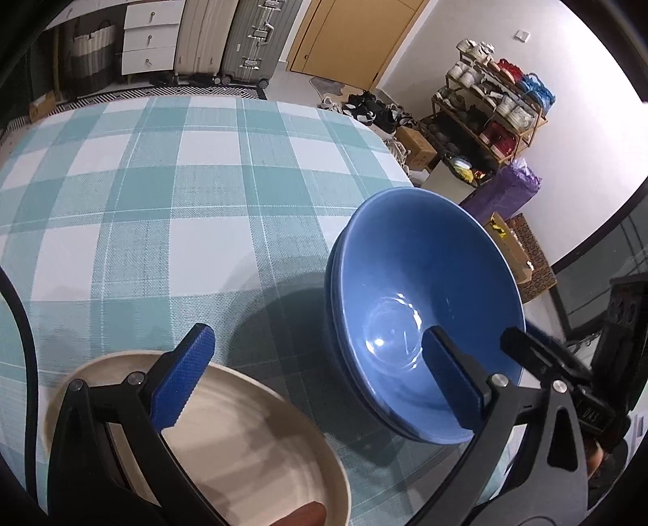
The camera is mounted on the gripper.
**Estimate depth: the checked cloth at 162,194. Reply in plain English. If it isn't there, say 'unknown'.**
The scene depth at the checked cloth at 162,194 is 21.2 cm.

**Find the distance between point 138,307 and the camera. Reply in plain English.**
Point 138,307 sits 15.4 cm from the camera.

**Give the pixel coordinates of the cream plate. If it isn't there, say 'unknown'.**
251,445

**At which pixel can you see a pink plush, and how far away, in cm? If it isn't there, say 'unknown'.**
unknown

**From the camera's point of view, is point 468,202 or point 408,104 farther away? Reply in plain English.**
Of point 408,104 and point 468,202, the one farther from the camera is point 408,104.

